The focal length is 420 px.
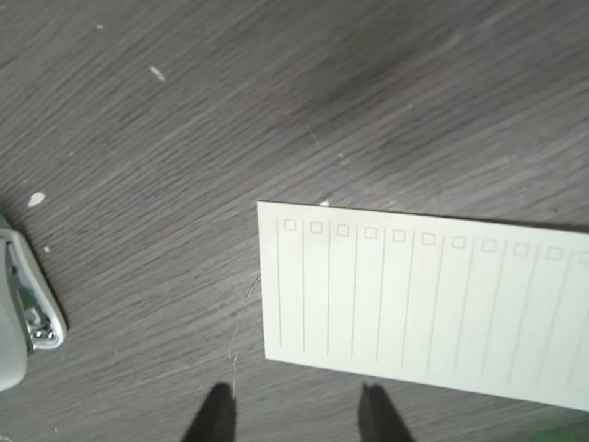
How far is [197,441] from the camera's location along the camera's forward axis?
0.083 meters

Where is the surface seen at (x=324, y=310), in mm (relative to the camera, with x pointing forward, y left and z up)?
(168, -12, -31)

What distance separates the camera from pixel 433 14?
0.112 m

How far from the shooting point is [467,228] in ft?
0.454

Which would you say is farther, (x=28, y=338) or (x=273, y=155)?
(x=28, y=338)

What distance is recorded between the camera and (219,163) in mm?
151

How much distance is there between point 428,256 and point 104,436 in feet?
0.656

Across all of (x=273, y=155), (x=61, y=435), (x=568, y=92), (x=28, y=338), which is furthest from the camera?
(x=61, y=435)

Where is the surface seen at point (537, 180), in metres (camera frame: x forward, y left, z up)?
(0.126, -0.076, 0.012)

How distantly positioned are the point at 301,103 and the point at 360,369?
0.104m

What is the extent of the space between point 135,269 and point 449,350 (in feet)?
0.428

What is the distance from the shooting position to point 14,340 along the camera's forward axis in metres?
0.182

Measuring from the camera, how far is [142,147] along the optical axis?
155 millimetres

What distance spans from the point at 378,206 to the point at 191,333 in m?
0.102

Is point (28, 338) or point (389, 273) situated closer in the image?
point (389, 273)

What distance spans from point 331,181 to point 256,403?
11.1 cm

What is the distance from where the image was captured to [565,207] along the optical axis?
0.128 metres

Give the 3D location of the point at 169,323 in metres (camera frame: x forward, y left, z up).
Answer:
(0.192, 0.055, -0.041)

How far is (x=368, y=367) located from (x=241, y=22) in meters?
0.132

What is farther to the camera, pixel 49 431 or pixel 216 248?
pixel 49 431

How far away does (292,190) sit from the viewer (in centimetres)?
14.8

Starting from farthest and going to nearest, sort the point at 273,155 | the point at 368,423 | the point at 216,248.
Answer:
the point at 216,248
the point at 273,155
the point at 368,423

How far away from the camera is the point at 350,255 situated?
0.506ft
